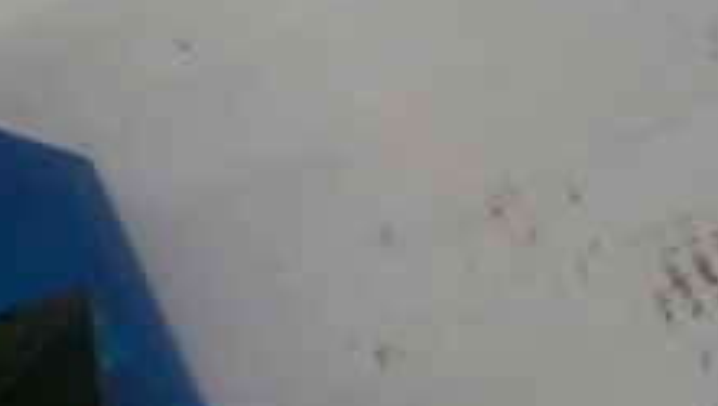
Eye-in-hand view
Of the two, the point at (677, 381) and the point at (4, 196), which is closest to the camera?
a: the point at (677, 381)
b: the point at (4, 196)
b: the point at (4, 196)

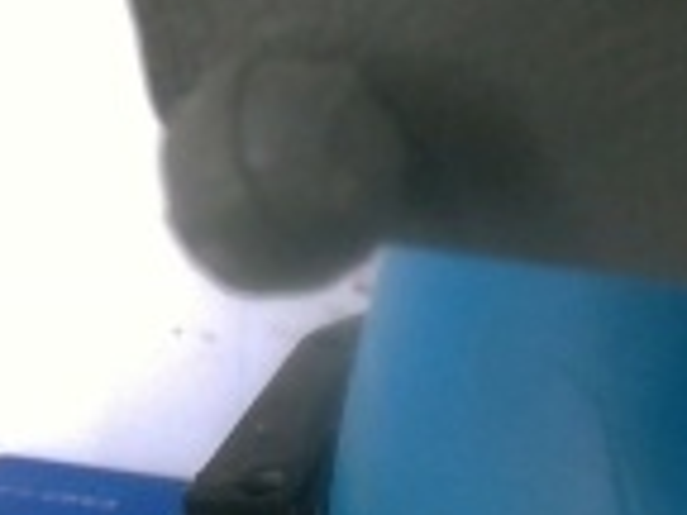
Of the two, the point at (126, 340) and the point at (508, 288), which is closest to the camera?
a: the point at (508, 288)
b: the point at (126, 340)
a: the point at (508, 288)

